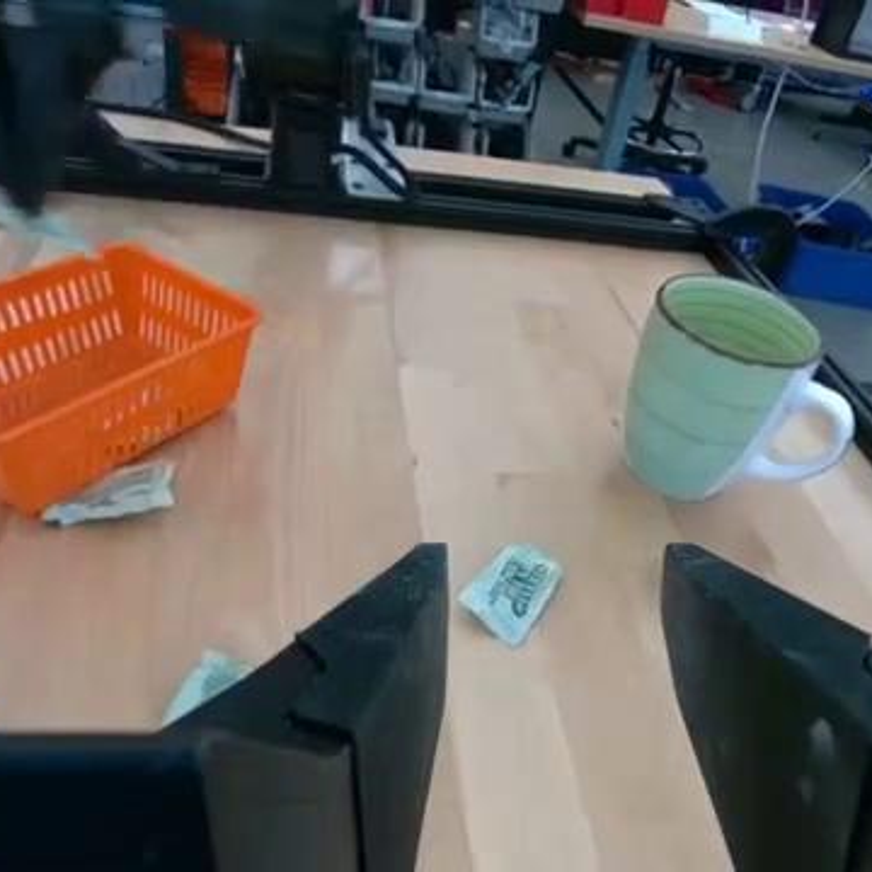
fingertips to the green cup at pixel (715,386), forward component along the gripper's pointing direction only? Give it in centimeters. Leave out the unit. 27
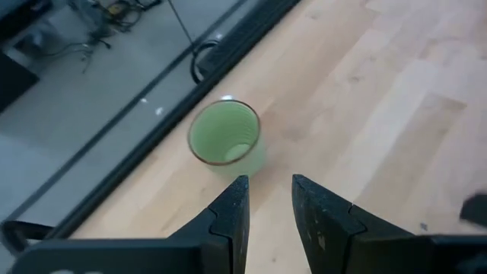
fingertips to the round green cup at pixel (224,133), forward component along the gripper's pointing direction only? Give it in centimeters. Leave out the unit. 22
